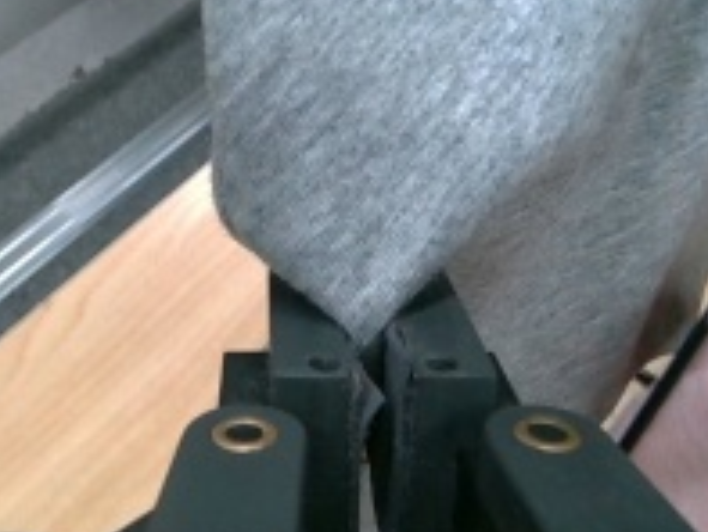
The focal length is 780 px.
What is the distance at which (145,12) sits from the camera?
1.52m

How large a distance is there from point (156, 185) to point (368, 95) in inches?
47.68

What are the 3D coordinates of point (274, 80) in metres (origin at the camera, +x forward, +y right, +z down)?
(0.087, -0.009, -0.021)

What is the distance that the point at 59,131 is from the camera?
1.33 meters

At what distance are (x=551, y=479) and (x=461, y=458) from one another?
0.02 meters

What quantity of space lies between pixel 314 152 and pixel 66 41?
1.56 metres

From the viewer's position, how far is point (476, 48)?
0.09 meters

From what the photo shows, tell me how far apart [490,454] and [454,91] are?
0.130ft

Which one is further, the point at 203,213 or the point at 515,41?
the point at 203,213

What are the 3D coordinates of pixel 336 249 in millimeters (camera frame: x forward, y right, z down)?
(93, -2, -2)

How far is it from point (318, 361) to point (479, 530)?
0.02 m

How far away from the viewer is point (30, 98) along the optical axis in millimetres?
1385

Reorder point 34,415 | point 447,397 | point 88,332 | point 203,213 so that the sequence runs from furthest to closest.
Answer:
point 203,213
point 88,332
point 34,415
point 447,397

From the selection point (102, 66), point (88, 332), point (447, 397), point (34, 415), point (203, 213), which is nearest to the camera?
point (447, 397)

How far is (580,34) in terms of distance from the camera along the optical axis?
8.9cm

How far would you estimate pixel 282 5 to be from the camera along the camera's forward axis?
0.08m

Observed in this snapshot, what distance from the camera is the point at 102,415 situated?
0.35 m

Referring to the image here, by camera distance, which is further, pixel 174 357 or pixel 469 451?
pixel 174 357

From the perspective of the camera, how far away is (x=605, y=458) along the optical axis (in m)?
0.07

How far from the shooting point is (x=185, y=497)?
0.06 metres

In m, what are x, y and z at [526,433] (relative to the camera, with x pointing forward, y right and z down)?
(0.073, 0.015, 0.015)

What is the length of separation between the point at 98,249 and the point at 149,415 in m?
0.88

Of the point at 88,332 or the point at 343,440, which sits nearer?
the point at 343,440
